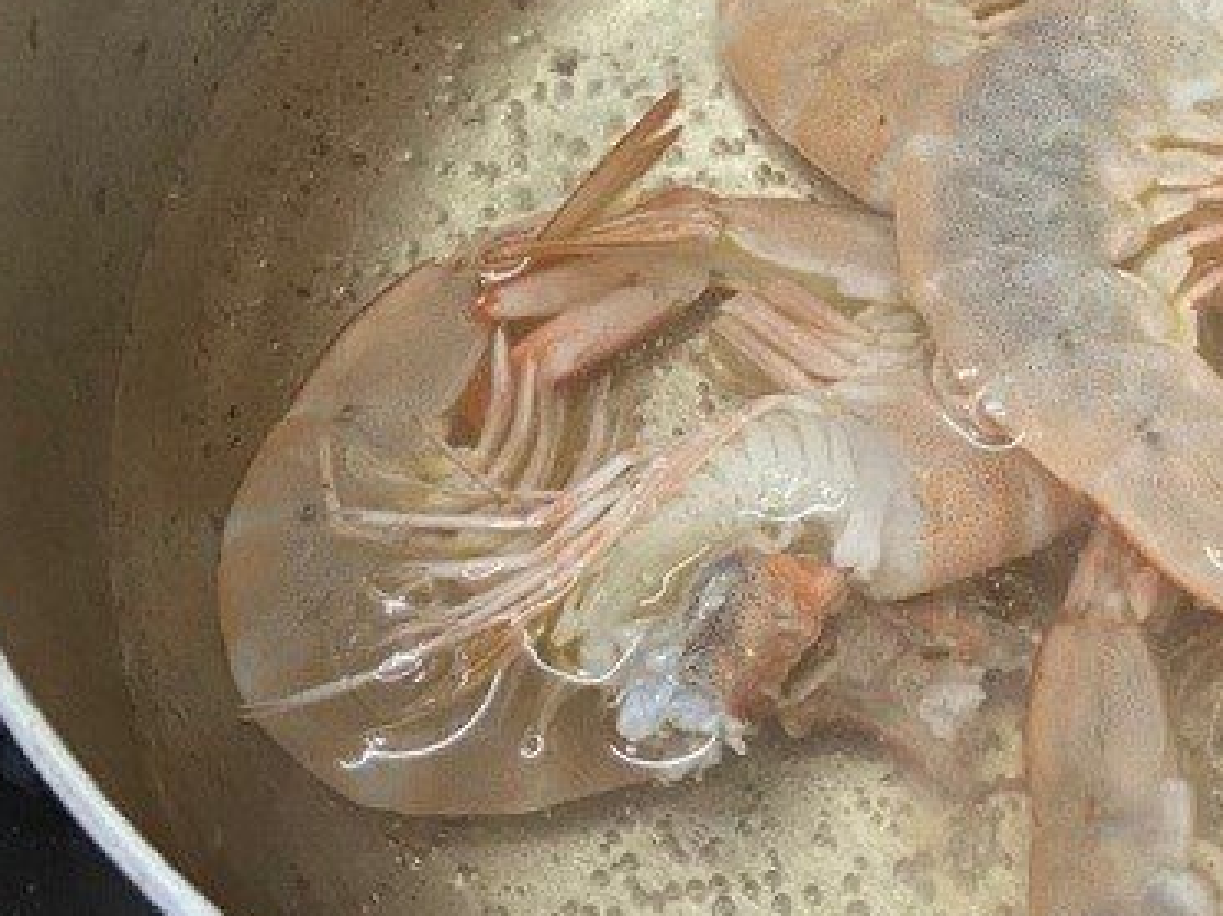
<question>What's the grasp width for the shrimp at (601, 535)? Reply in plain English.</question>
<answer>The shrimp at (601, 535) measures 9.1 cm across.</answer>
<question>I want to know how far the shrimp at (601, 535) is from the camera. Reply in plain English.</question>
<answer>The shrimp at (601, 535) lies at roughly 48.2 cm from the camera.</answer>
